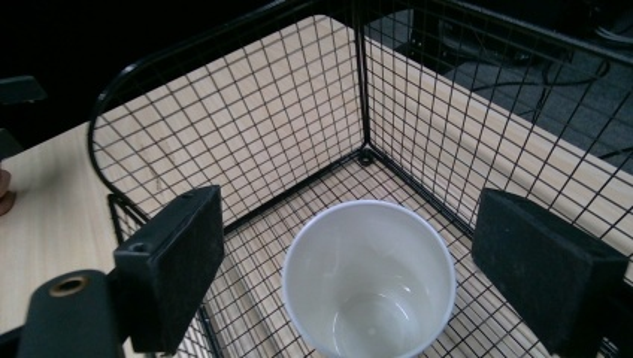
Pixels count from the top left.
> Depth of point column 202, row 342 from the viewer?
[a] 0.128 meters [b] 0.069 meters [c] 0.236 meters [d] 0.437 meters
[c] 0.236 meters
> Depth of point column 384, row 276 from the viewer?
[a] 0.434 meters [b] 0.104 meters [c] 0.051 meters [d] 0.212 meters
[d] 0.212 meters
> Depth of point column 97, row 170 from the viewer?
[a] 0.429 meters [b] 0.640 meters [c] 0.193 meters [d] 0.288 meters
[c] 0.193 meters
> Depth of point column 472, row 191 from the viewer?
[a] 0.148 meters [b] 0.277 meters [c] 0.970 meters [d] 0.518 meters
[b] 0.277 meters
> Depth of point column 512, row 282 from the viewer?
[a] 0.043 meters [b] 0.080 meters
[b] 0.080 meters
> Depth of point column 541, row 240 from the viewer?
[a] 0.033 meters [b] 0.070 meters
[b] 0.070 meters
